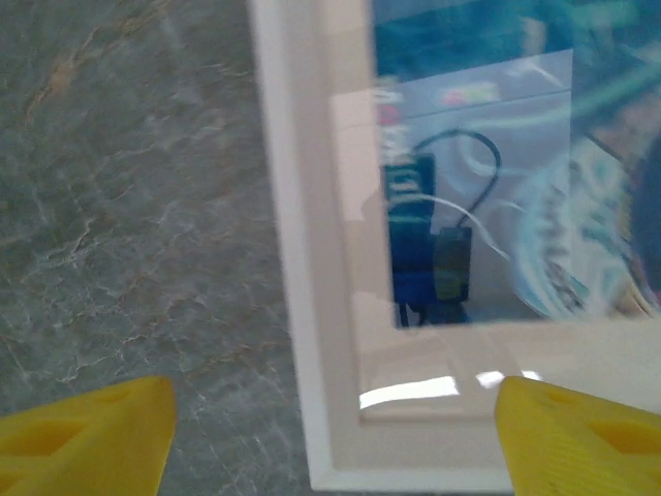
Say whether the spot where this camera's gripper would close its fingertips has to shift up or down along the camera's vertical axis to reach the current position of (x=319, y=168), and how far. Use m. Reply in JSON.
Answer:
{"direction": "up", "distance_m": 0.068}

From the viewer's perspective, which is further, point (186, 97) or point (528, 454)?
point (186, 97)

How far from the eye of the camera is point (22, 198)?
0.691 ft

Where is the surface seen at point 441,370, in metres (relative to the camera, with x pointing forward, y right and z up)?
(0.190, 0.050, -0.059)

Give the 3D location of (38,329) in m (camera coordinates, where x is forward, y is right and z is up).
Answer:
(0.221, -0.164, -0.047)

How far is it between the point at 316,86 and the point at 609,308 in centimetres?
16.3

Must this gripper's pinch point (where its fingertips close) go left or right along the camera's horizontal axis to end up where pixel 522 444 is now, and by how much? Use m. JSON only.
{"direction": "right", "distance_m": 0.039}

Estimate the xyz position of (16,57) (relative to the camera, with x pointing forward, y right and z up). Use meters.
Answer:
(0.199, -0.158, 0.093)

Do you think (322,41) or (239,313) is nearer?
(322,41)

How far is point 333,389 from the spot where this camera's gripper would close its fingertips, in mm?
94

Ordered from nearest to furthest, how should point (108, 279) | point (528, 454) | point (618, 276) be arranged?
point (528, 454)
point (618, 276)
point (108, 279)

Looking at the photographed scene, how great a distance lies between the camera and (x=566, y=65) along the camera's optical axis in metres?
0.159

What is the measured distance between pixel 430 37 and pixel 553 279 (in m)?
0.116

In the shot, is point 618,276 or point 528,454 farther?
point 618,276

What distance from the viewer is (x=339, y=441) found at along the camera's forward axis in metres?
0.185

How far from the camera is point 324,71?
0.179 m

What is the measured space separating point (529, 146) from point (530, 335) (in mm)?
84

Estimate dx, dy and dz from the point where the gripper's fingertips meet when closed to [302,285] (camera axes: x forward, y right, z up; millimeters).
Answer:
(77, -14, 18)

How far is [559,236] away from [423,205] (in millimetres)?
60

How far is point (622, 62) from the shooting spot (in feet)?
0.510

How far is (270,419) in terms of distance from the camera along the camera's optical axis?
0.209m

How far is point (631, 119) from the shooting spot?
0.160m

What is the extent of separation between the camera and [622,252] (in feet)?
0.559

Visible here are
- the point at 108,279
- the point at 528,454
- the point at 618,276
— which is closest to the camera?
the point at 528,454

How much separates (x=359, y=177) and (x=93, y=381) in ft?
0.606

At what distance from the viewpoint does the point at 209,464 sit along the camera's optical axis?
0.219 metres

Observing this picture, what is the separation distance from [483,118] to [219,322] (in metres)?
0.157
